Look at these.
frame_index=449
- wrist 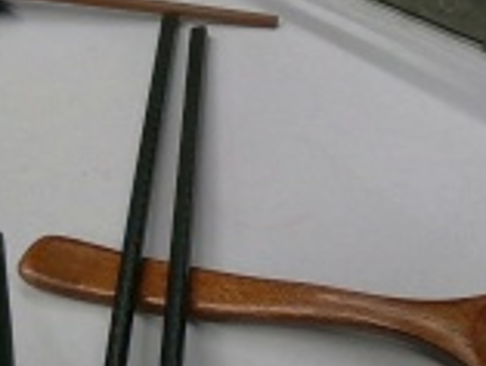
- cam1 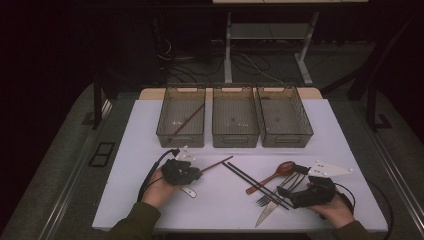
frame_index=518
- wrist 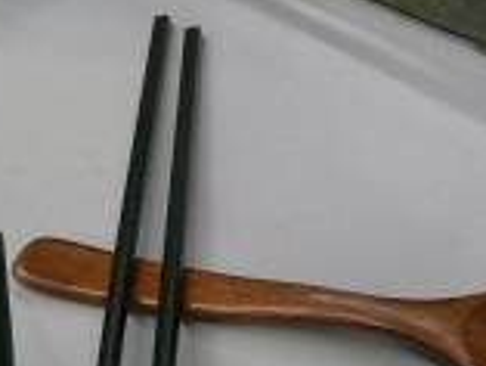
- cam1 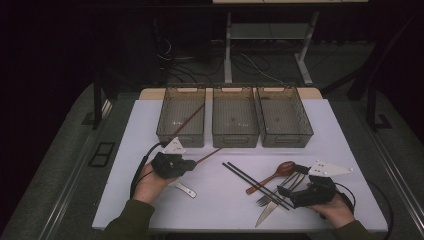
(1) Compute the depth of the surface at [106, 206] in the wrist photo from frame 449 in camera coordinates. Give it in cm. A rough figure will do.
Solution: 20 centimetres
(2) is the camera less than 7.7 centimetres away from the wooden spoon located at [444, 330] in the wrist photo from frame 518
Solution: no
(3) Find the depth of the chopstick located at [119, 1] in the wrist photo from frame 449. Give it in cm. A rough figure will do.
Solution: 28 centimetres
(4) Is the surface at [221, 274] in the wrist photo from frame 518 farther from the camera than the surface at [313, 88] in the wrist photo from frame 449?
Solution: no
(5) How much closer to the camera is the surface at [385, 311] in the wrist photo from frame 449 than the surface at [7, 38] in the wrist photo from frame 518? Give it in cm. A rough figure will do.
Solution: 13 centimetres
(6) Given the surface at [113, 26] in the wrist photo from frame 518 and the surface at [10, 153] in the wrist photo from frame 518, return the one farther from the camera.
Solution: the surface at [113, 26] in the wrist photo from frame 518
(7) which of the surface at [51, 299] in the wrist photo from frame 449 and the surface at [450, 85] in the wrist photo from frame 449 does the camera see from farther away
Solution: the surface at [450, 85] in the wrist photo from frame 449
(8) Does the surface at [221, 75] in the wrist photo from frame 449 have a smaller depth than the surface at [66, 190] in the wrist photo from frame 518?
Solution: no
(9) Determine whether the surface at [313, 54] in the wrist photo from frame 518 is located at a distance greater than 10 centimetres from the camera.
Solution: yes
